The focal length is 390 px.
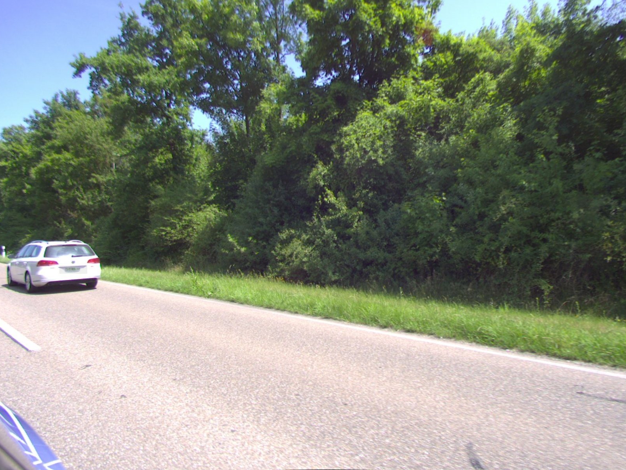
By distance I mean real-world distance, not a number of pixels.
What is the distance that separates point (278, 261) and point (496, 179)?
7.55 metres

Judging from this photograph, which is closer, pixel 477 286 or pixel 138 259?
pixel 477 286

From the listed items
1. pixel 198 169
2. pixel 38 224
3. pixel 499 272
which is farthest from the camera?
pixel 38 224

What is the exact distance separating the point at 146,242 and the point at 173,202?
231 inches

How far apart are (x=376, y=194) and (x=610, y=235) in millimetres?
6519

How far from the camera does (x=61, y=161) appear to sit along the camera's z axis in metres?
34.6

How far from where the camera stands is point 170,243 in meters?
18.9

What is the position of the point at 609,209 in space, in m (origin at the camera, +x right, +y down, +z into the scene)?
(6.71, -0.56, 8.54)

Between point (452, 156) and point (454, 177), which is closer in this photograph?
point (454, 177)

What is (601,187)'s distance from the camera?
9.01m

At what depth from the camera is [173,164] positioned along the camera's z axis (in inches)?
949

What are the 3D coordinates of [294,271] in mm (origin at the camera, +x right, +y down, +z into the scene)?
(-594, 1165, 12904)

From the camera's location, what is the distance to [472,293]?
9417mm

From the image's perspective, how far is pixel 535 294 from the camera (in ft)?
27.8

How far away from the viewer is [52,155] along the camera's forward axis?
120 ft

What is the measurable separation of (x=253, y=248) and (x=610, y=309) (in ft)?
36.9

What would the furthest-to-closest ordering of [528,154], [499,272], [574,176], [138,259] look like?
[138,259], [528,154], [574,176], [499,272]

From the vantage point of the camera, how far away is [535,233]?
870 centimetres

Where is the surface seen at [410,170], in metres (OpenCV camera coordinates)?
(3.52, -2.24, 13.89)

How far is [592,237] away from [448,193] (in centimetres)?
479

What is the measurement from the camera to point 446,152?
44.8 feet

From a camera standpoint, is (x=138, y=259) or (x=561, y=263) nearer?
(x=561, y=263)

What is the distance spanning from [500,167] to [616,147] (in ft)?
12.2
